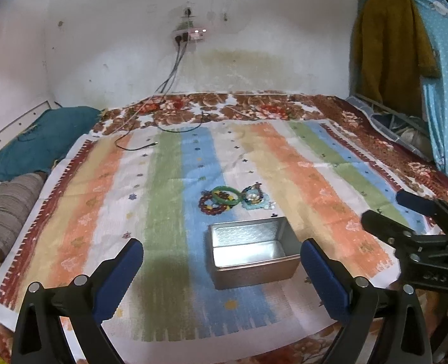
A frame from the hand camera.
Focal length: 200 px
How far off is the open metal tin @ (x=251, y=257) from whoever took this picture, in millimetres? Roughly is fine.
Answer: 336 millimetres
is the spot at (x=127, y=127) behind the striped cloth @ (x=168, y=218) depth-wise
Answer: yep
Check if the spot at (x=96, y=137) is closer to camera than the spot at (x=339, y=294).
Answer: nope
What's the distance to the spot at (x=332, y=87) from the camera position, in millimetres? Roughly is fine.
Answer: 1120 millimetres
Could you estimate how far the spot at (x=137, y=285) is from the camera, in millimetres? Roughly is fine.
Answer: 272 millimetres
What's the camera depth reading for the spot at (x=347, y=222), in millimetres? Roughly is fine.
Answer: 402 millimetres
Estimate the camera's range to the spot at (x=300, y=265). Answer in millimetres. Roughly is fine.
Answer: 316 millimetres
